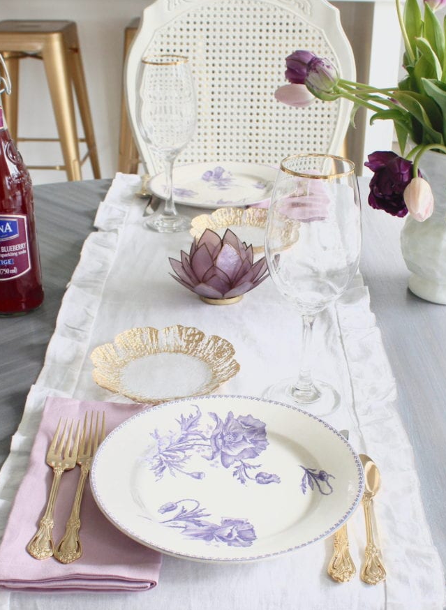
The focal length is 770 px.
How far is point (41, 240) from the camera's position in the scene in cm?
102

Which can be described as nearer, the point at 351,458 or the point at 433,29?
the point at 351,458

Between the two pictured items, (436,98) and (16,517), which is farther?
(436,98)

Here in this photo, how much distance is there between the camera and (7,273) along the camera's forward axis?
0.80 m

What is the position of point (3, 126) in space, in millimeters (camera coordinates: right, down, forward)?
(-222, -180, 778)

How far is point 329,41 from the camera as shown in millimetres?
1488

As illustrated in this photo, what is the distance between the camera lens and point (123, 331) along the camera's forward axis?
78cm

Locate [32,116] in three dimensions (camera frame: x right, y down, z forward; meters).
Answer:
(-0.76, -0.75, 3.08)

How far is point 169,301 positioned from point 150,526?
0.39 metres

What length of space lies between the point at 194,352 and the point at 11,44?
2094 mm

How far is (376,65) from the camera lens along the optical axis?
2.47 metres

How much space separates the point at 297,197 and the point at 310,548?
25cm

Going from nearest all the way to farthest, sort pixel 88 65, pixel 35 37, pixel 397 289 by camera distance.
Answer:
1. pixel 397 289
2. pixel 35 37
3. pixel 88 65

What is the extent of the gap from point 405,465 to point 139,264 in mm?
472

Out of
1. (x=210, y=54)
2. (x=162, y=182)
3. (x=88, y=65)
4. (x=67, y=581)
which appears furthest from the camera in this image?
(x=88, y=65)

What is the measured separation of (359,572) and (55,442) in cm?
25

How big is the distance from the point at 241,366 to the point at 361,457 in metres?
0.18

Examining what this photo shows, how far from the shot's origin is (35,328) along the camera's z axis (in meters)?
0.81

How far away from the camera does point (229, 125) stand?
5.17 ft

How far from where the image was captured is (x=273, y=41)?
1551mm

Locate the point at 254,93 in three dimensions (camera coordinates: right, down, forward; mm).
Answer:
(64, -432, 1572)

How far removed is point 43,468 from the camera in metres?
0.57
